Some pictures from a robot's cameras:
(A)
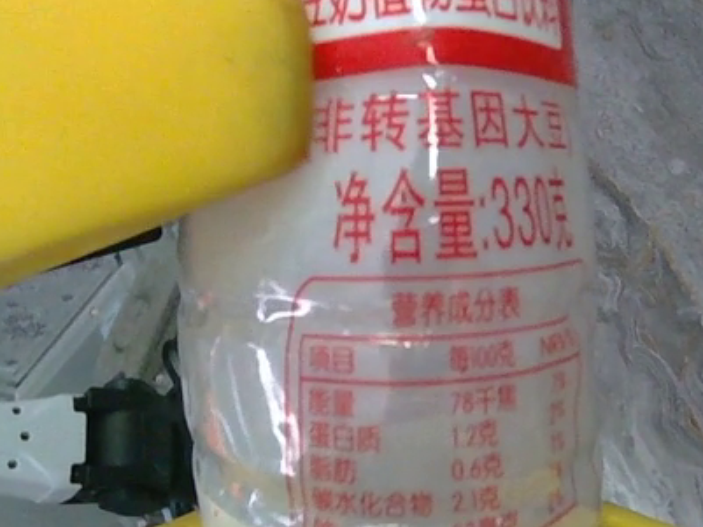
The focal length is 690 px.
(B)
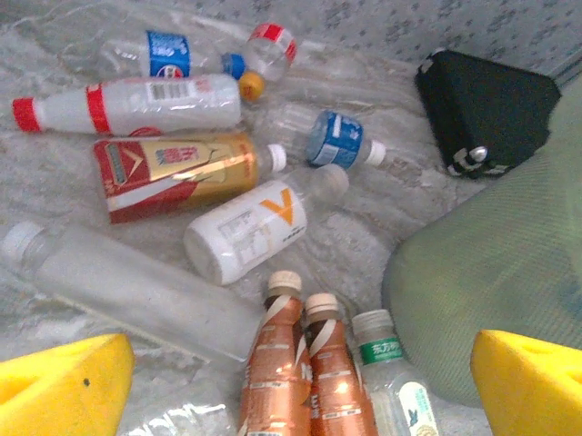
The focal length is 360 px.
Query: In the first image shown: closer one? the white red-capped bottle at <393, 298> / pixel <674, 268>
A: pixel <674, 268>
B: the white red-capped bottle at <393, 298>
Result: B: the white red-capped bottle at <393, 298>
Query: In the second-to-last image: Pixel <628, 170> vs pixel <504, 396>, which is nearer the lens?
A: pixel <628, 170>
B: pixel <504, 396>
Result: B: pixel <504, 396>
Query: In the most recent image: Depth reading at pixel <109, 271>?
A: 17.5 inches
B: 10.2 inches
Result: B: 10.2 inches
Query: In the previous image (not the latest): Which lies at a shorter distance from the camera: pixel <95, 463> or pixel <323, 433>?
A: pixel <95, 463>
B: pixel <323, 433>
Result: B: pixel <323, 433>
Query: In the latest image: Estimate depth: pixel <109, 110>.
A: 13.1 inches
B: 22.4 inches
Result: A: 13.1 inches
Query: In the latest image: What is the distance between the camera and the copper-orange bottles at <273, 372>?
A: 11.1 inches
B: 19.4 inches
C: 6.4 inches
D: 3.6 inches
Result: A: 11.1 inches
